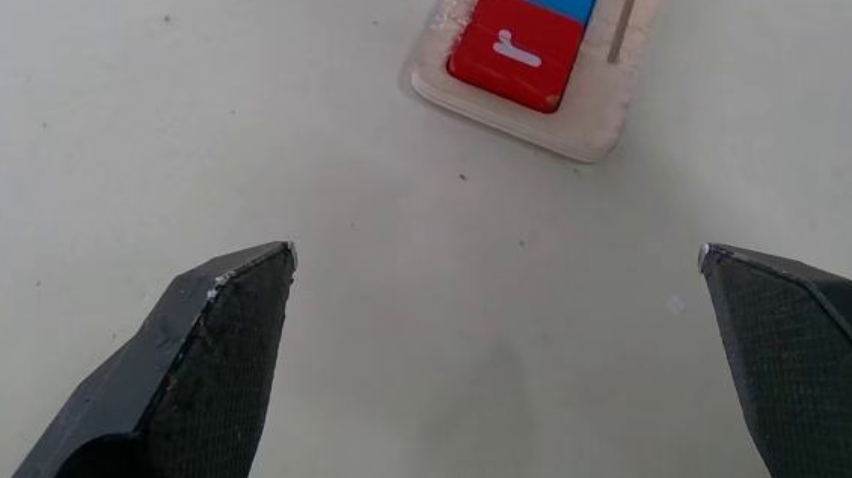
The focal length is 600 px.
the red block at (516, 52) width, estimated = 0.031 metres
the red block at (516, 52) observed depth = 0.163 metres
